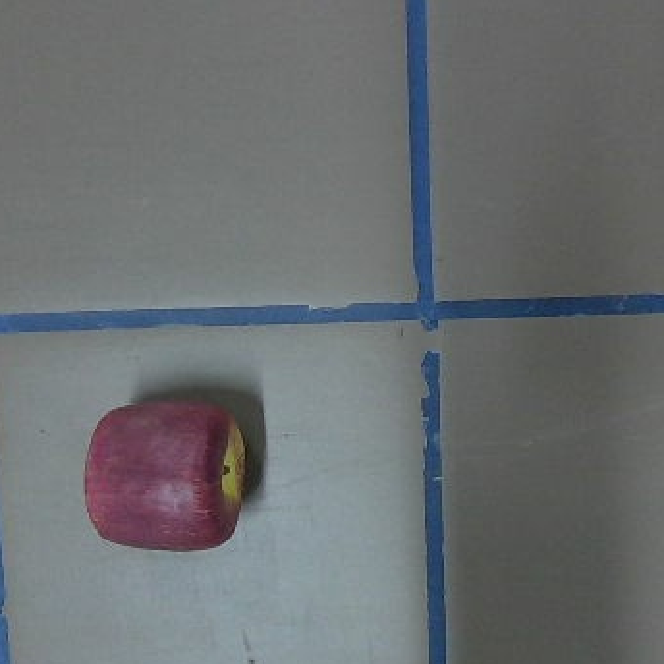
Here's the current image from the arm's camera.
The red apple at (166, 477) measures 0.077 meters across.
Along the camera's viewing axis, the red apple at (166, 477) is 0.427 meters out.
